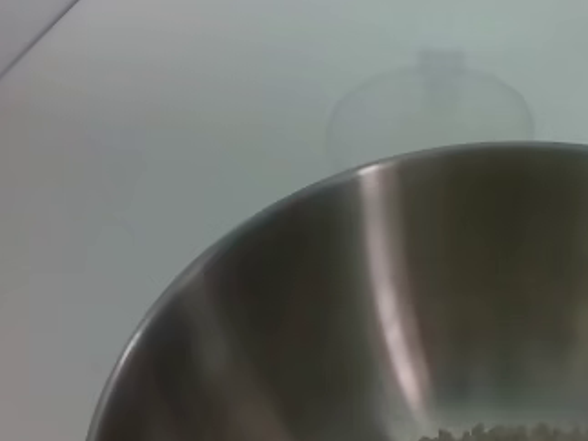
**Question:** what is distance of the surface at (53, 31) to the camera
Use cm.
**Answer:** 57.3 centimetres

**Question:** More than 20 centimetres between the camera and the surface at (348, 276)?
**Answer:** yes

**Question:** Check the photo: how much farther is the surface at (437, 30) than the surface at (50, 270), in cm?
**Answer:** 9.6 centimetres

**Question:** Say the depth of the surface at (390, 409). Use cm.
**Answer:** 35.7 centimetres

